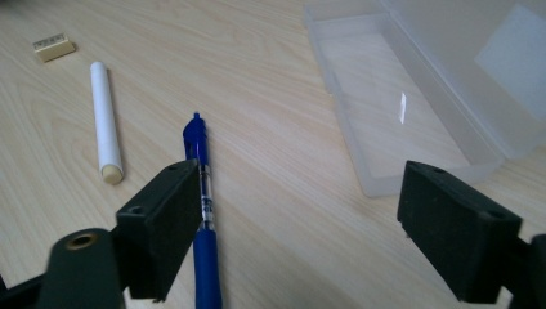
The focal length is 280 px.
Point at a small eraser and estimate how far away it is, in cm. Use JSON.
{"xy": [53, 46], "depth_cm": 28.1}
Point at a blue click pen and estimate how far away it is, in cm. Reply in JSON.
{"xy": [205, 251], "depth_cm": 14.0}
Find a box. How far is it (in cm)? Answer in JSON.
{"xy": [433, 63], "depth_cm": 21.3}
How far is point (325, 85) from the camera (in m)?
0.225
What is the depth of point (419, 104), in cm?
20.3
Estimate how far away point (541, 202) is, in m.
0.149
